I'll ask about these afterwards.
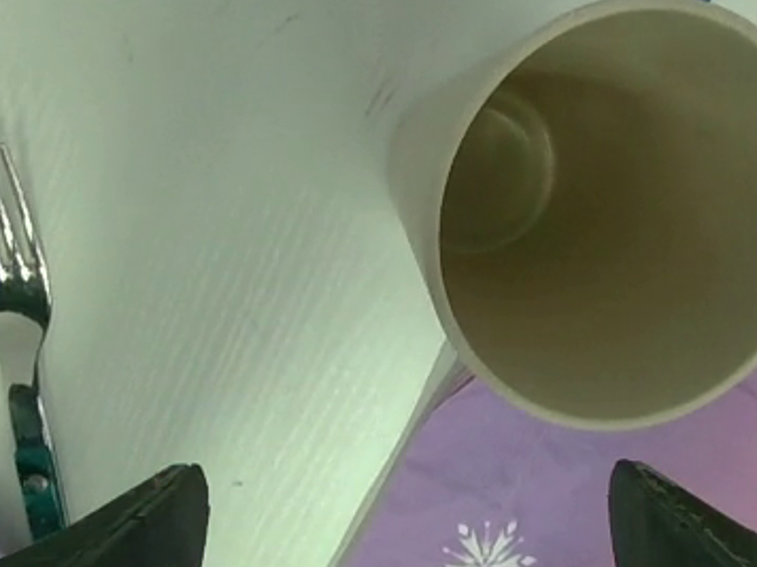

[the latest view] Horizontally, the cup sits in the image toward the right.
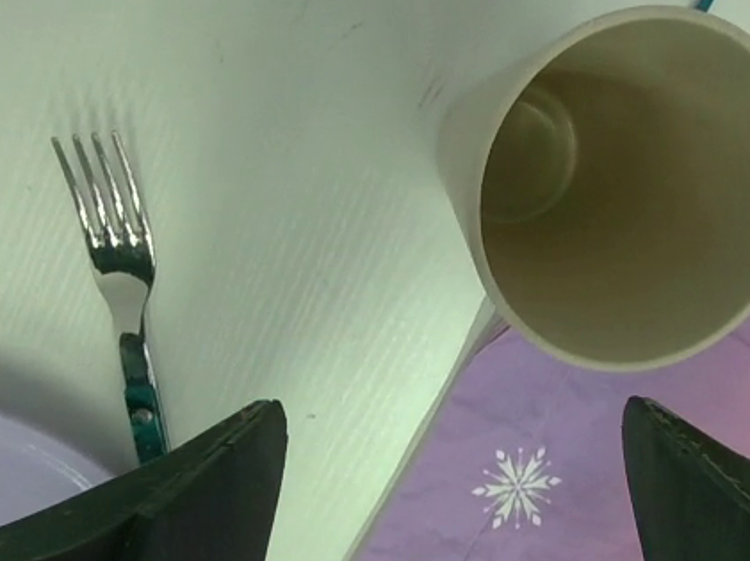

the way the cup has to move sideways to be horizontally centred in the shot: left.
